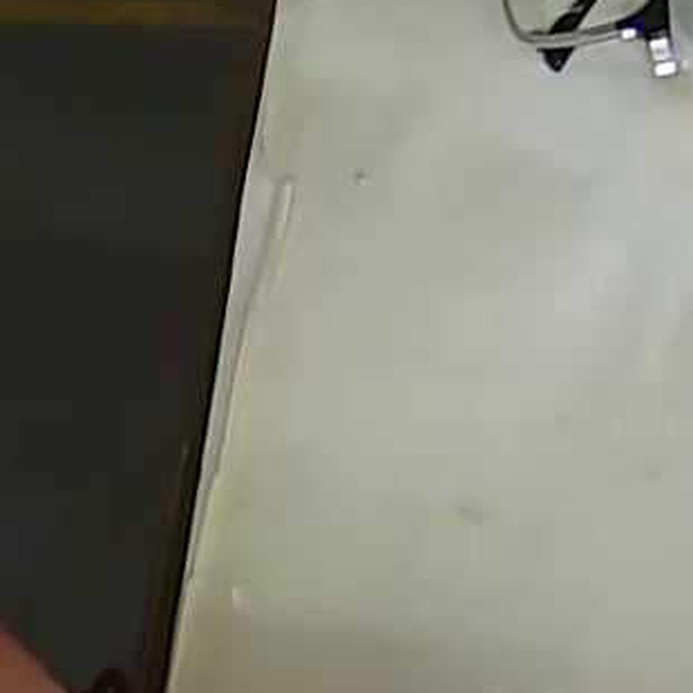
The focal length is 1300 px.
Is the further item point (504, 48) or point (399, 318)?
point (504, 48)

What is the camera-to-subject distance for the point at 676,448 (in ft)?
0.850

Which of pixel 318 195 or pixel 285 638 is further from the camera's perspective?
pixel 318 195

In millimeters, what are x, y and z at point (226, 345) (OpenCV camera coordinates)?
(-25, 0, 273)

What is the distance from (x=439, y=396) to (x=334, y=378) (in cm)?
2.2

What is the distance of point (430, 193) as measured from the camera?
0.967 feet

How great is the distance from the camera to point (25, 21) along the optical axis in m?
1.343

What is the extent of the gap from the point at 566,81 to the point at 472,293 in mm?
66

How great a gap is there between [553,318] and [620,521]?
0.047m

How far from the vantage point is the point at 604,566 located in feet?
0.814

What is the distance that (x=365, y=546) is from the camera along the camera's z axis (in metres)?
0.254

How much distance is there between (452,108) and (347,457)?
0.307ft

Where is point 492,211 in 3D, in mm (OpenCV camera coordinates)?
(33, -31, 292)

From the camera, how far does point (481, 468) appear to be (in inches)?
10.22

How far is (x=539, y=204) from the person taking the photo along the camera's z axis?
0.956 feet

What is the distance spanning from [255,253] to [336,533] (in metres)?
0.065

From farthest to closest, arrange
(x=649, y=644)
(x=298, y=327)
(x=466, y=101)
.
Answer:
(x=466, y=101) > (x=298, y=327) > (x=649, y=644)

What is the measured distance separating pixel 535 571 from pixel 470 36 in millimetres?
137

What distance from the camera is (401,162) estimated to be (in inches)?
11.75

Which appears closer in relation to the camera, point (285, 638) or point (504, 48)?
point (285, 638)

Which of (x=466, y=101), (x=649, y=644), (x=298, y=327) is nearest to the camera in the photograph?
(x=649, y=644)

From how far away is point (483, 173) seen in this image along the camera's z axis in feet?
0.975

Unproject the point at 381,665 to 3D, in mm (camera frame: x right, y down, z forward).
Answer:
(6, 58, 242)
